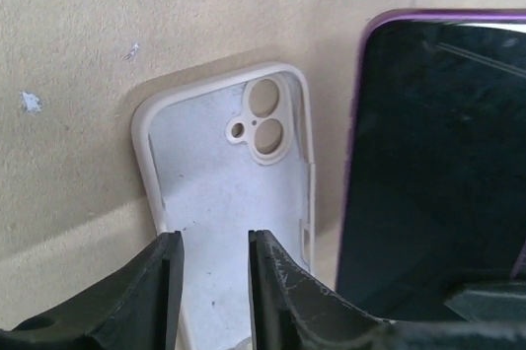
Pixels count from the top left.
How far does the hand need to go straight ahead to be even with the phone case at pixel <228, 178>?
About 4.0 centimeters along the axis.
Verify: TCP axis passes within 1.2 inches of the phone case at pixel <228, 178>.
Yes.
